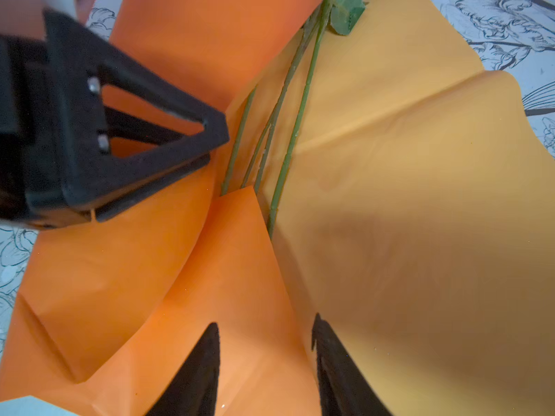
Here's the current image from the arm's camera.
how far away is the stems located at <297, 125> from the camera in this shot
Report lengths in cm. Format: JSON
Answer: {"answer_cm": 22.3}
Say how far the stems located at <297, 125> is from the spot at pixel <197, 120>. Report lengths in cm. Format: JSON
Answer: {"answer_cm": 12.2}
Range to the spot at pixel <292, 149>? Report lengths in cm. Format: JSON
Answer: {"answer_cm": 21.7}
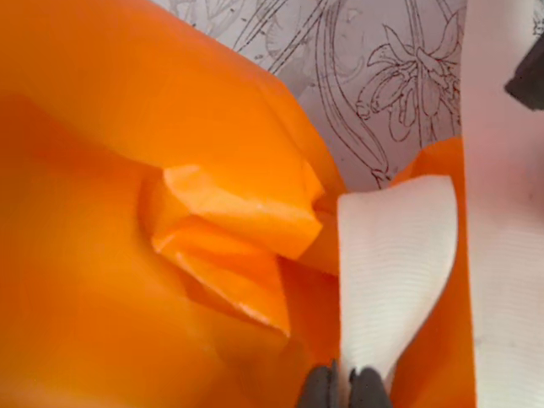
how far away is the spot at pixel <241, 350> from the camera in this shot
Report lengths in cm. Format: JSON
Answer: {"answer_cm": 11.6}
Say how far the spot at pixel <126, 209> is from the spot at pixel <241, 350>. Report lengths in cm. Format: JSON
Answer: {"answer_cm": 3.3}
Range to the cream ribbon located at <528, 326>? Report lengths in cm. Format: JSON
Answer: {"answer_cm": 10.5}
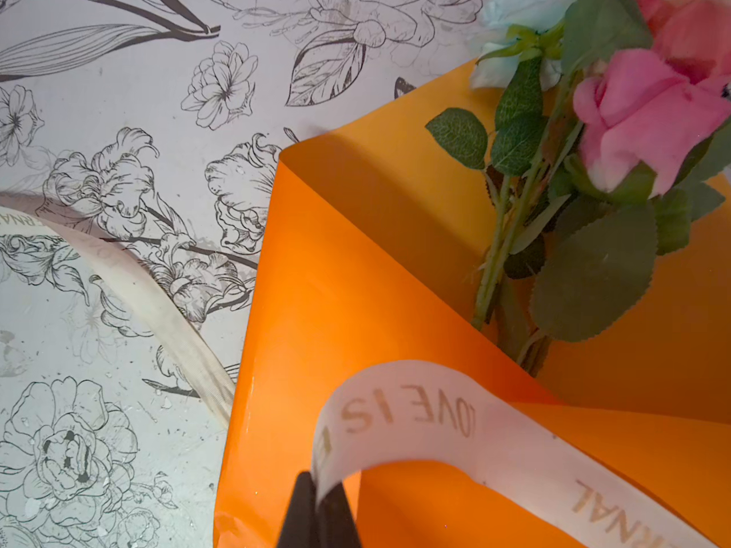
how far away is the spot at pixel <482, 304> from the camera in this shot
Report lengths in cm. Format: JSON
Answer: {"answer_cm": 22.7}
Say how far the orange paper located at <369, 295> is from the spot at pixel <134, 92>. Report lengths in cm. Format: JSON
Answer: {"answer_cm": 23.7}
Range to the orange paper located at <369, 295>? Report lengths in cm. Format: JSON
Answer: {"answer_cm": 21.6}
